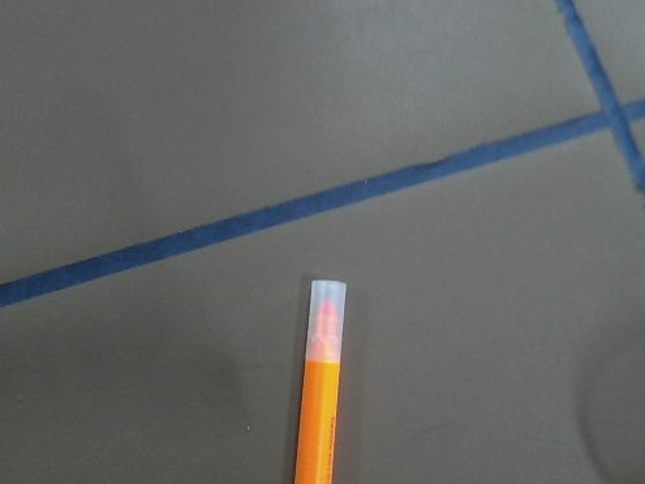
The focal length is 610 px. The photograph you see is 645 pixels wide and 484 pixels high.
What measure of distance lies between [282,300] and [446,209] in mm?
90

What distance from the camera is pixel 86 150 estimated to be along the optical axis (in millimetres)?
284

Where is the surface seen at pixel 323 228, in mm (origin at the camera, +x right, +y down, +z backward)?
(1, -6, -286)

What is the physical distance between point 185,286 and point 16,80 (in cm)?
13.0

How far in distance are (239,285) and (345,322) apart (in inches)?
2.05

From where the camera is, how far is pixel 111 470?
0.260 m

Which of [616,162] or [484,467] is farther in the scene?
[616,162]

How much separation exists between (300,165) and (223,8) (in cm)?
9.0

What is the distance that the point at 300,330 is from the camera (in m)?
0.277

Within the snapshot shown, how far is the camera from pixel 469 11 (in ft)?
1.022

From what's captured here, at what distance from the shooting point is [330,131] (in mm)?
295

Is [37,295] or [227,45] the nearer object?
[37,295]

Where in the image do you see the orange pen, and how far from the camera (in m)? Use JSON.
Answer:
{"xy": [319, 435], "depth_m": 0.262}

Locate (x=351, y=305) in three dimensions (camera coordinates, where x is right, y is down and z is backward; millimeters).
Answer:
(13, 29, -281)

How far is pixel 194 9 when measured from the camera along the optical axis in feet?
0.984

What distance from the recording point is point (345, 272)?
28.3 cm

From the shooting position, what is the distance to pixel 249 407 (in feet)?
0.884
